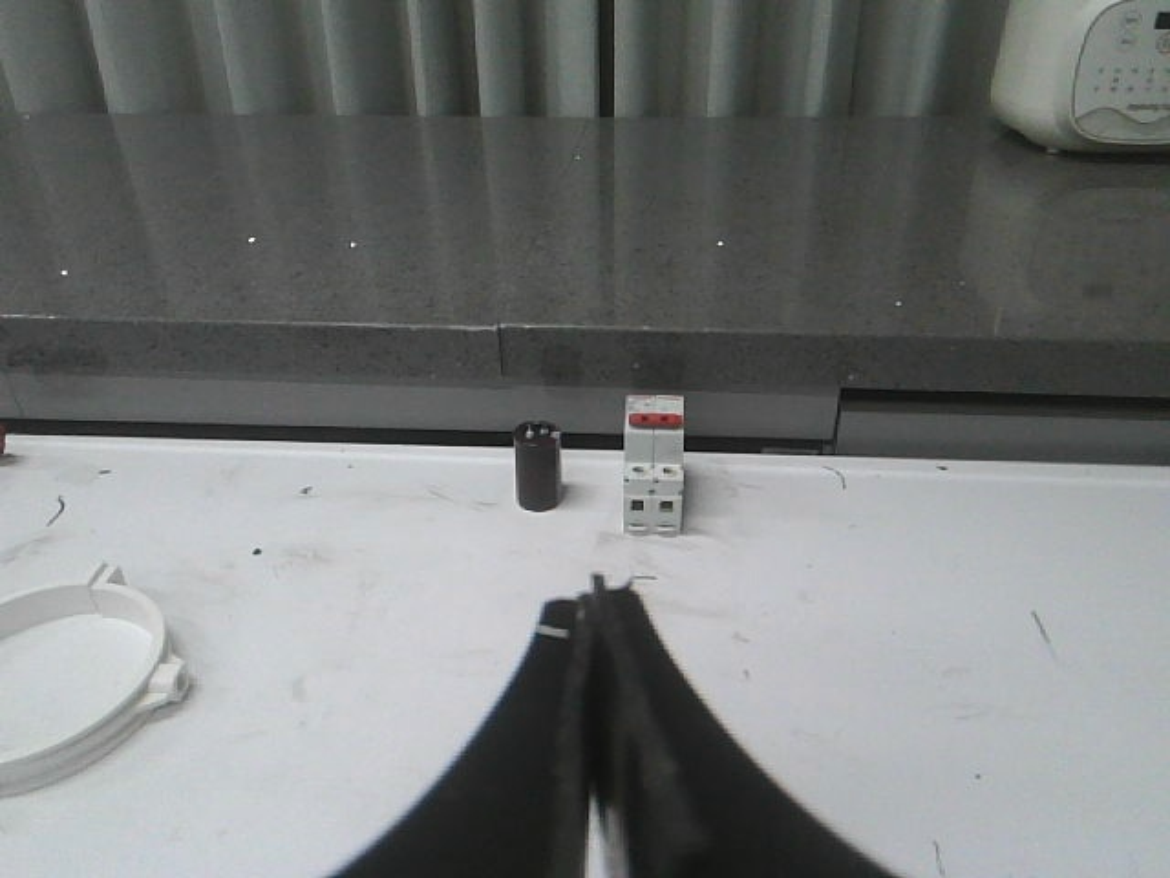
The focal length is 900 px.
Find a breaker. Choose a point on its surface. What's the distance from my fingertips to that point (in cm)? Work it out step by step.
Where the fingertips would meet: pixel (602, 665), depth: about 11.7 cm
Breaker: pixel (655, 428), depth: about 52.7 cm
Ahead = object depth - fingertip depth = 52.7 - 11.7 = 41.0 cm
Right of the fingertips: about 4.2 cm
Down from the fingertips: about -2.6 cm
Total distance = sqrt(ahead^2 + right^2 + down^2) = sqrt(41.0^2 + 4.2^2 + (-2.6)^2) = 41.3 cm
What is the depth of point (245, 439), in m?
0.657
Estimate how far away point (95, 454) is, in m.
0.640
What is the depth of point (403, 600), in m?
0.504
